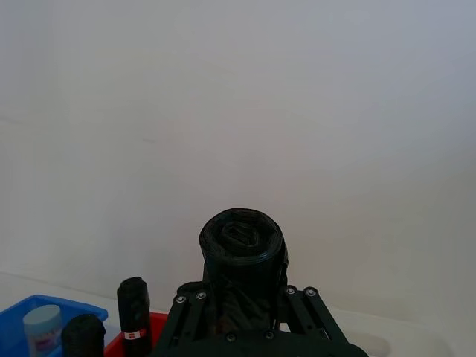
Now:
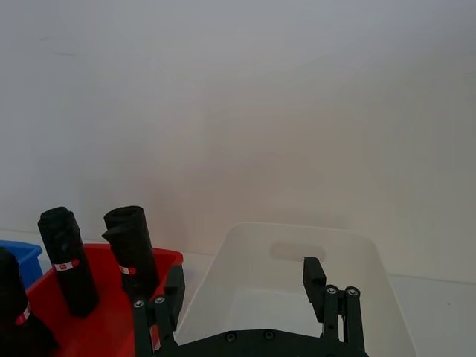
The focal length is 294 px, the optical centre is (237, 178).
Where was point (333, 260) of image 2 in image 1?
[399, 356]
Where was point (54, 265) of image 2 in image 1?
[123, 333]
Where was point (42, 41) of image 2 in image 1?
[135, 130]
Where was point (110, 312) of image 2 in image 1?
out of view
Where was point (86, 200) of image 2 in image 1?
[148, 267]
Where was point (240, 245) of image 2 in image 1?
hidden
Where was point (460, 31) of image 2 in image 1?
out of view
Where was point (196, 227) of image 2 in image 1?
hidden
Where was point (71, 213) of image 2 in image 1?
[145, 283]
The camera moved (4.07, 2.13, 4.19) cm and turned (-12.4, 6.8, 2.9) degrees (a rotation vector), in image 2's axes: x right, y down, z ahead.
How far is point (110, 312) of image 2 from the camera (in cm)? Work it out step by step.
Same point in image 1: out of view, so can't triangulate
Depth by eye ≈ 41.9 cm
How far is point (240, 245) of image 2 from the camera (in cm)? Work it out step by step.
Same point in image 1: hidden, so can't triangulate
Depth by eye ≈ 42.1 cm
